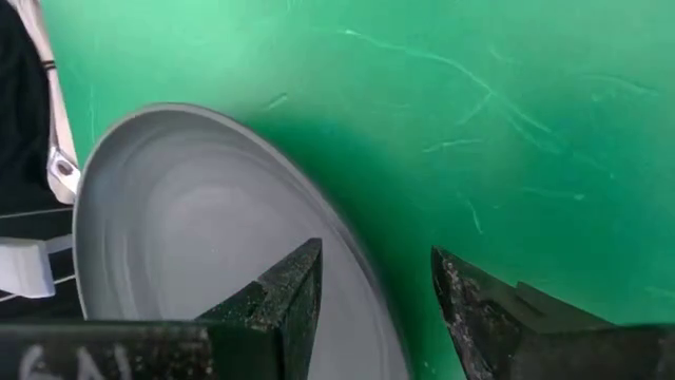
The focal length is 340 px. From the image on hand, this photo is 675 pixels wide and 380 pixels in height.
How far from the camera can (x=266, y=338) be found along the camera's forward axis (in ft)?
0.179

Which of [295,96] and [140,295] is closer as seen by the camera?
[295,96]

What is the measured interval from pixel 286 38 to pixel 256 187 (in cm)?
5.7

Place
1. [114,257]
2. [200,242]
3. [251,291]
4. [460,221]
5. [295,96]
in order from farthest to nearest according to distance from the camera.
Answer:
1. [114,257]
2. [200,242]
3. [295,96]
4. [460,221]
5. [251,291]

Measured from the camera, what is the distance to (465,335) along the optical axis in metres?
0.082

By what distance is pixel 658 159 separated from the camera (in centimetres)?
7.3

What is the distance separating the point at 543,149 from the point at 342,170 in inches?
2.43

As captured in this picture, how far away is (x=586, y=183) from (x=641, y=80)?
24 mm

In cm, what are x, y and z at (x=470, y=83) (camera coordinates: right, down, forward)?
(3.6, -2.9, 9.2)

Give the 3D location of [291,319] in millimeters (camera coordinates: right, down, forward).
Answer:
(-9, 26, 68)

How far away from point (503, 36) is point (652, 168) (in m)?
0.045

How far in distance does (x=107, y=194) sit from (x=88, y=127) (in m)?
0.068

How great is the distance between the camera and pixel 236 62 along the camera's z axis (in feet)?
0.451

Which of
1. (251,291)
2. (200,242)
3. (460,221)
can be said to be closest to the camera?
(251,291)

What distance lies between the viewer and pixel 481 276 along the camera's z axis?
78 mm

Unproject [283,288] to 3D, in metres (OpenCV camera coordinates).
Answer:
(-0.012, 0.020, 0.071)

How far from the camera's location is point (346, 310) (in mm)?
128

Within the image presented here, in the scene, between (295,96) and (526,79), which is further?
(295,96)

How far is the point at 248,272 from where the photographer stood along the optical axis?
5.95 inches

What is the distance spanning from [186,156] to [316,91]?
7.1cm

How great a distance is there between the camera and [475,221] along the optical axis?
99mm

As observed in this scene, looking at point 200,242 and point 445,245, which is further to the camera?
point 200,242

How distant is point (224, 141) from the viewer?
0.452ft
